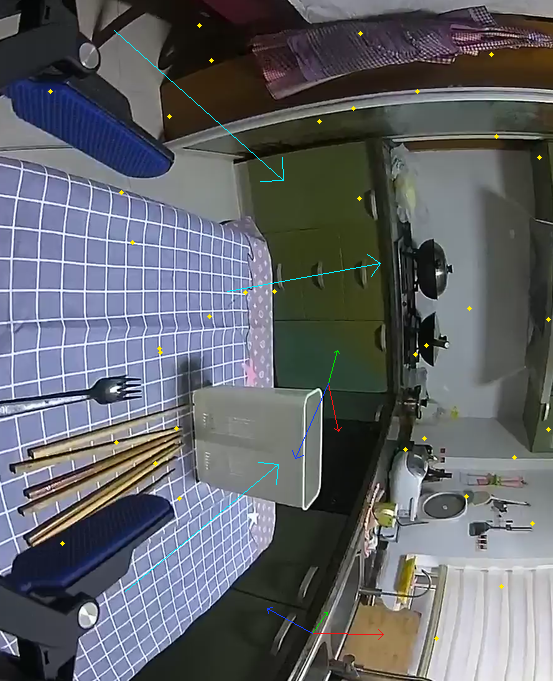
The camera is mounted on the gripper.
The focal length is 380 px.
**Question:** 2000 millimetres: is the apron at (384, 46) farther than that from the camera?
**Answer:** nope

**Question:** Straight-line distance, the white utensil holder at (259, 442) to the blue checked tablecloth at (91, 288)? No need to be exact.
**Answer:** 257 millimetres

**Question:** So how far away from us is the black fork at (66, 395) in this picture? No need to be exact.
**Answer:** 312 millimetres

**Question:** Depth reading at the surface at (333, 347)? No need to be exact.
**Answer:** 1995 millimetres

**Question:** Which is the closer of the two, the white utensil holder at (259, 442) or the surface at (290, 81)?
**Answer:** the white utensil holder at (259, 442)

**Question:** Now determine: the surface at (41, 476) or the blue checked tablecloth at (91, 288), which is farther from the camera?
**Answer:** the blue checked tablecloth at (91, 288)

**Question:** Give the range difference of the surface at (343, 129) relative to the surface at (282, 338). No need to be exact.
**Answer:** -699 millimetres

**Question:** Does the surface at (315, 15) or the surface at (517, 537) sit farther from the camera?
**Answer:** the surface at (517, 537)

